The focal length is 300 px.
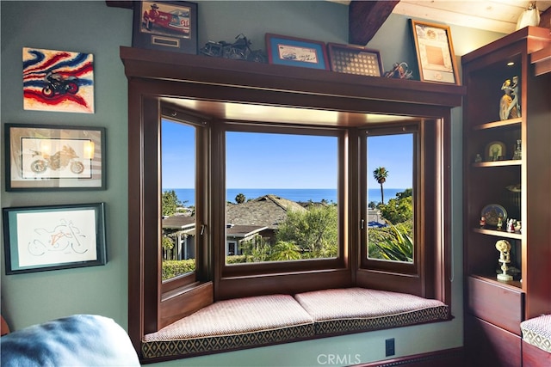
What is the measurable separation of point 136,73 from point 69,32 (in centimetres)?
43

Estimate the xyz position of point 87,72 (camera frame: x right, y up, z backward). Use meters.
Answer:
(-0.97, 0.57, -1.56)

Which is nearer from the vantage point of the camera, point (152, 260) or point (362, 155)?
point (152, 260)

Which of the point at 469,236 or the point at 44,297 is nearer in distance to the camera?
the point at 44,297

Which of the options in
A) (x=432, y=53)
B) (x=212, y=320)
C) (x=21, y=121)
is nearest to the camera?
(x=21, y=121)

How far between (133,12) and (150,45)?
203 mm

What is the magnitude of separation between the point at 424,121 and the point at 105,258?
218 cm

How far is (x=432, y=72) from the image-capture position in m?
2.06

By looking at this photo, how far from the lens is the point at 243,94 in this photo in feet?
5.57

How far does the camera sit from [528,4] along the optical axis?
80.0 inches

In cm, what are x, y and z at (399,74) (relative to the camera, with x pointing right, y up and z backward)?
(81, 72, -199)

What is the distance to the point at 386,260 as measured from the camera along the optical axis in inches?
91.3

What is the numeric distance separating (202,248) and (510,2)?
2647mm

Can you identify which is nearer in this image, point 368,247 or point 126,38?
point 126,38

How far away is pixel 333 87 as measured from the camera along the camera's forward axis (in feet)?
5.87

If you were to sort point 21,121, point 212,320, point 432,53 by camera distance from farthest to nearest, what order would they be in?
point 432,53 → point 212,320 → point 21,121

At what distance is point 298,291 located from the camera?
2209 millimetres

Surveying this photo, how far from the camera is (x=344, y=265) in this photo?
237 centimetres

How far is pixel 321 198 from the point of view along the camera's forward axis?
236 cm

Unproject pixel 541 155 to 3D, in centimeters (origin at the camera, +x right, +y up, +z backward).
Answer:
(161, 17, -183)

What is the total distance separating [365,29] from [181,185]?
1532 mm

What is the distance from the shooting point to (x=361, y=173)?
2.35 meters

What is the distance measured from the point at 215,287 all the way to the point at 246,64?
145 centimetres
